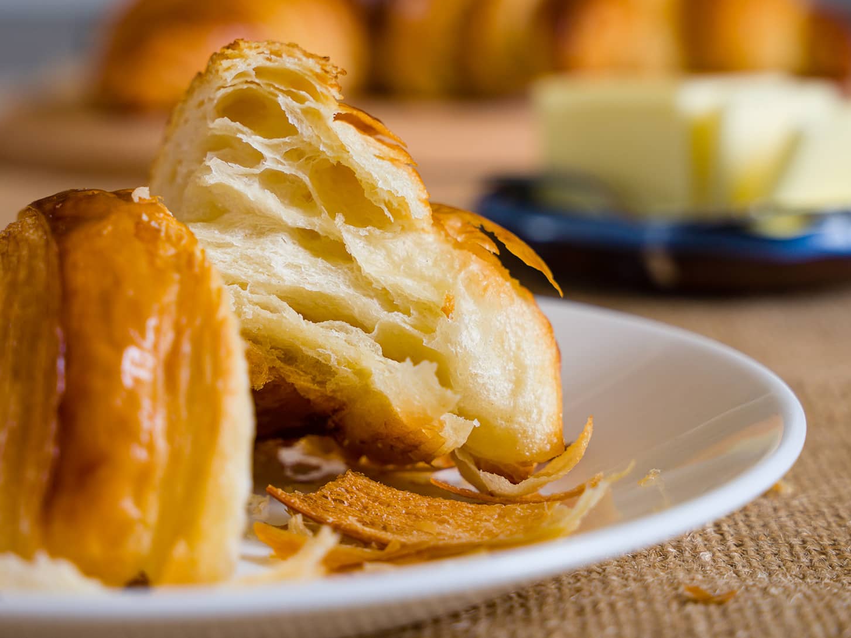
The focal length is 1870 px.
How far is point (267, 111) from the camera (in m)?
0.34
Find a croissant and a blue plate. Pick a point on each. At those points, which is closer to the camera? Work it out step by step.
Croissant: at (356, 271), depth ≈ 33.5 cm
Blue plate: at (711, 246), depth ≈ 46.2 cm
Compare the depths: 33.5 < 46.2
Closer: croissant
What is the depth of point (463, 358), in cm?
33.3
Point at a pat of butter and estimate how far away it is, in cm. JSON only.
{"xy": [721, 142], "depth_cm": 49.7}
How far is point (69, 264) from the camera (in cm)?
30.4
